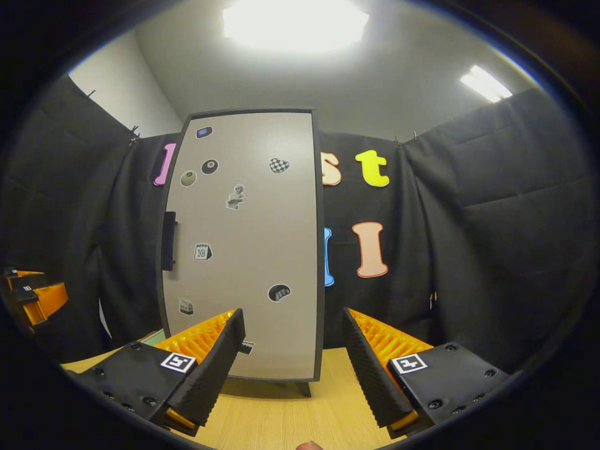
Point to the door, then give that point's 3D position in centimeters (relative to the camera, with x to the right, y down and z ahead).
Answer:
[242,250], at (-11.8, 6.1, 39.8)

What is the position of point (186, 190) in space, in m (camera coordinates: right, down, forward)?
(-0.261, -0.091, 0.402)

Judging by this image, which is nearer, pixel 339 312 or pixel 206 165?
pixel 206 165

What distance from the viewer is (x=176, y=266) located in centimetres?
36.9

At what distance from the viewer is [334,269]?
945mm

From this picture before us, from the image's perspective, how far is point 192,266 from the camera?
1.235 ft

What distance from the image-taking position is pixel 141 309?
0.66 metres

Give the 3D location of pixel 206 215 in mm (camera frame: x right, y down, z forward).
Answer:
(-203, -25, 400)

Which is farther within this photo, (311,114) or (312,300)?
(311,114)

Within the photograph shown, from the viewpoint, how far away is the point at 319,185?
1.406ft

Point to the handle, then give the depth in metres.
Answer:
[169,241], 0.351 metres

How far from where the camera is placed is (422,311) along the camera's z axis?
0.78m

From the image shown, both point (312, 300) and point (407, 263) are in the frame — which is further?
point (407, 263)

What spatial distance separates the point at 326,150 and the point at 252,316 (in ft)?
3.40

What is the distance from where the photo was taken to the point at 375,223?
999 mm

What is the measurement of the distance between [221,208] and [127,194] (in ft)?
2.71

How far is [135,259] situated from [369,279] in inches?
46.62

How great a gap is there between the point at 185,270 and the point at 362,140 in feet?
4.02

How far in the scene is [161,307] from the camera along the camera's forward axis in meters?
0.34
